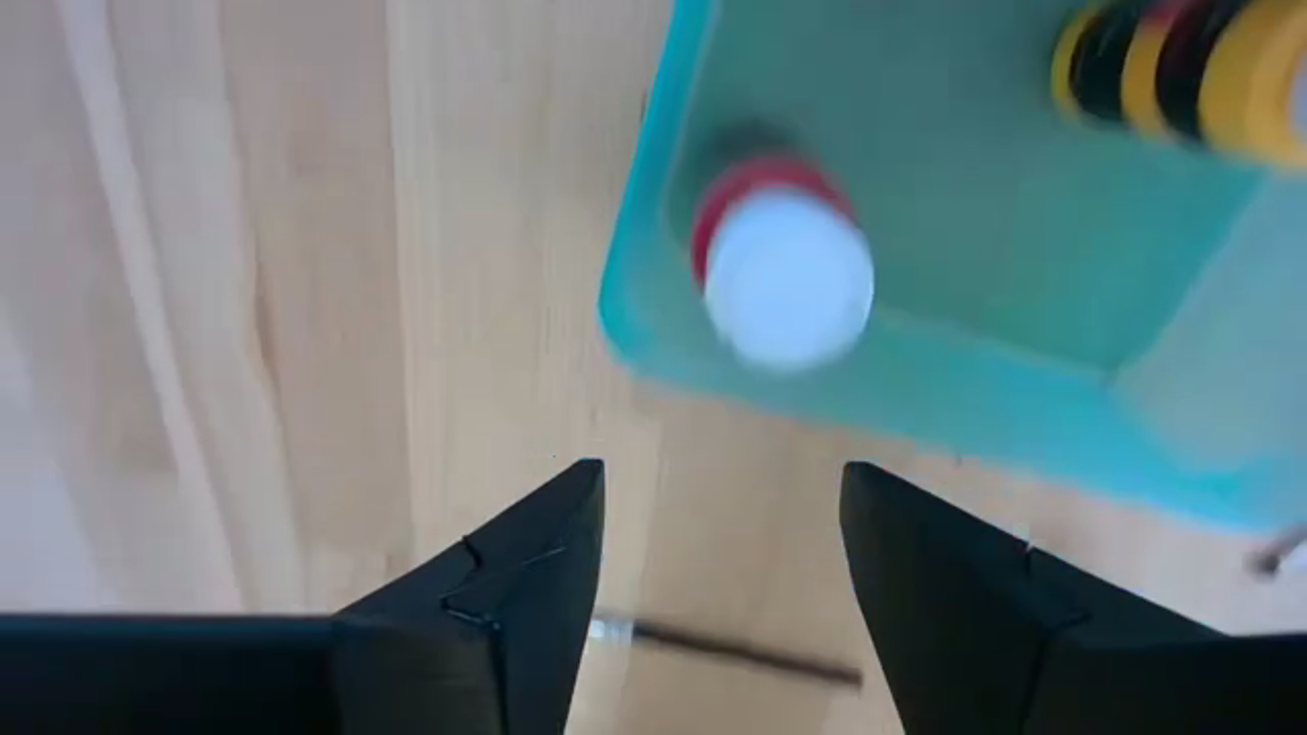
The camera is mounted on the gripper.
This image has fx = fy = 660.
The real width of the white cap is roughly 2.7 cm.
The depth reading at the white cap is 10.5 cm.
